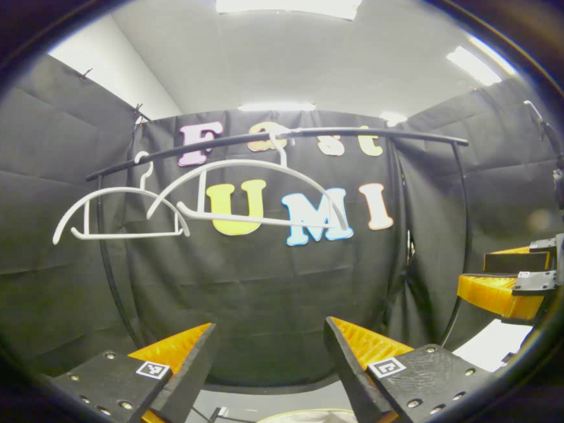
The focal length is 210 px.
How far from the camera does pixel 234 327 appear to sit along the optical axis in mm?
888

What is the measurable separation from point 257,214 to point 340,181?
1.575 ft

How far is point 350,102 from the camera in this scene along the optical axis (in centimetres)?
230.0

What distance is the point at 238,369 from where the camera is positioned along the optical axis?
0.83m

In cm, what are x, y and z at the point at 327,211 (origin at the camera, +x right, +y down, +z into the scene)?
(22.9, -0.3, 102.7)

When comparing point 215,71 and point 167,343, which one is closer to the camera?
point 167,343

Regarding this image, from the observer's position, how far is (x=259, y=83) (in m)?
2.13

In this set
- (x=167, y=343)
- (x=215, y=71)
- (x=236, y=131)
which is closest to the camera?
(x=167, y=343)

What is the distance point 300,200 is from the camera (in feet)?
3.41

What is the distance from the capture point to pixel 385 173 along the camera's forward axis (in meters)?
1.06

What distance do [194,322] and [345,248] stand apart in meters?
0.91

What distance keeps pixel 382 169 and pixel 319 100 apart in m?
1.95

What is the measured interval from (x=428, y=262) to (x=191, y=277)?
48.22 inches

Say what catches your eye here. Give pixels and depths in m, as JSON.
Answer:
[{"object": "black rail", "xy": [322, 131], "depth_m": 0.378}]

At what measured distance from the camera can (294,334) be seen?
2.987ft

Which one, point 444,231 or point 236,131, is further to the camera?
point 236,131

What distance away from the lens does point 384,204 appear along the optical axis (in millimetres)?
1025

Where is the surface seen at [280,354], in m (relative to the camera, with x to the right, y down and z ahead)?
(0.010, 0.892, 0.884)
